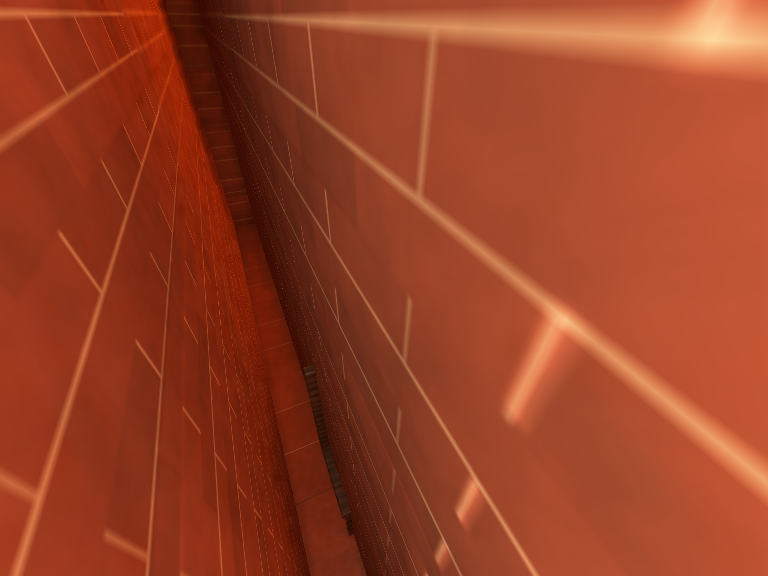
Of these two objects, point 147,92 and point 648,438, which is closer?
point 648,438

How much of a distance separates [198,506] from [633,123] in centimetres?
70.0

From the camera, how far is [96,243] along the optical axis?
0.433 m

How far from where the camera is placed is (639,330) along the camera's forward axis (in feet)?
0.360

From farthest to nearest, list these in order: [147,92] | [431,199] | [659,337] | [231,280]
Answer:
[231,280] > [147,92] > [431,199] > [659,337]

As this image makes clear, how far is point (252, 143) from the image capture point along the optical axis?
143.6 centimetres

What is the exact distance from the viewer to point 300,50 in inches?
15.37

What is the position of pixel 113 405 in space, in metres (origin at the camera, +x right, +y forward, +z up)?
(-0.305, 0.367, -0.132)

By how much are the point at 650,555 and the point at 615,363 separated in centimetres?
8.0

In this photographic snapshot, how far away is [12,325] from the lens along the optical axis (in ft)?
0.844

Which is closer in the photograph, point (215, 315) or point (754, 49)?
point (754, 49)

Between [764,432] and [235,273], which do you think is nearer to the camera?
[764,432]

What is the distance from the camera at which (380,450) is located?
1.874 ft

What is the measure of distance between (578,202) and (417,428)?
0.299 metres

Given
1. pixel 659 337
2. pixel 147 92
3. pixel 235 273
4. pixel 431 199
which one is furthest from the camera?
pixel 235 273

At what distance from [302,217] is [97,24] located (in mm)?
632

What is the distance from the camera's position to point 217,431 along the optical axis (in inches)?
30.27

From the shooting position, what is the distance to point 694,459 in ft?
0.342

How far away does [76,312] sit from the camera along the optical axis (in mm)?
346

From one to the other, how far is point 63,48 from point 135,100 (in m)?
0.434

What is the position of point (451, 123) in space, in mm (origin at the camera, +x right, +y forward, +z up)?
(35, 171, 86)

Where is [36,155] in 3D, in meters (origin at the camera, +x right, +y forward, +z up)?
(-0.377, 0.353, 0.144)

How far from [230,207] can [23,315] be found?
5142 millimetres
